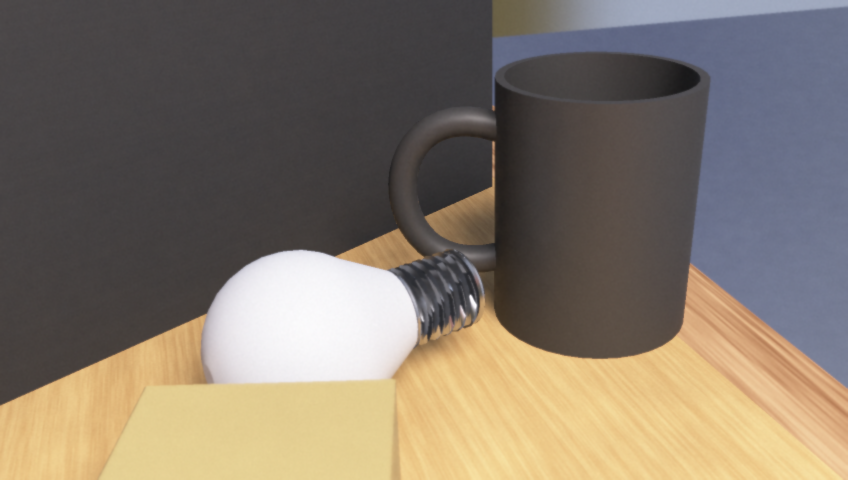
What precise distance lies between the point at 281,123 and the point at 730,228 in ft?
7.64

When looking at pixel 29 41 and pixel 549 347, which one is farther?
pixel 549 347

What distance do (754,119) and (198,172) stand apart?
11.234ft

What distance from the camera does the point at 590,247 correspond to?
0.853 ft

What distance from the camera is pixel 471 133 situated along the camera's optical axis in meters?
0.28

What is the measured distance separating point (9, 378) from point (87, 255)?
4.5 cm

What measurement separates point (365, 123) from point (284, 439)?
0.20 m

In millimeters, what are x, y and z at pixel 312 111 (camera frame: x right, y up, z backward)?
(-43, 50, -323)

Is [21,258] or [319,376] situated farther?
[21,258]

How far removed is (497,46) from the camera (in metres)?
4.77

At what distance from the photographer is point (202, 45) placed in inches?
11.06

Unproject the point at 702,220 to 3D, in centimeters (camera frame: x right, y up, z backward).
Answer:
(83.1, 5.8, -250.0)

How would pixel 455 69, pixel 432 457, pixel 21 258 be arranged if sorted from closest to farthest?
pixel 432 457
pixel 21 258
pixel 455 69

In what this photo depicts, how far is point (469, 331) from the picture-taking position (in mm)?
295

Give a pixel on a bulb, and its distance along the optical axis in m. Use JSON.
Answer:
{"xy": [333, 316], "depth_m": 0.217}

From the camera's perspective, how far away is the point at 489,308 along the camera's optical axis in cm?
30.9

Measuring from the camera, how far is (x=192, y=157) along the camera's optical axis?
290 mm

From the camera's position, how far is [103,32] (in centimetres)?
25.5
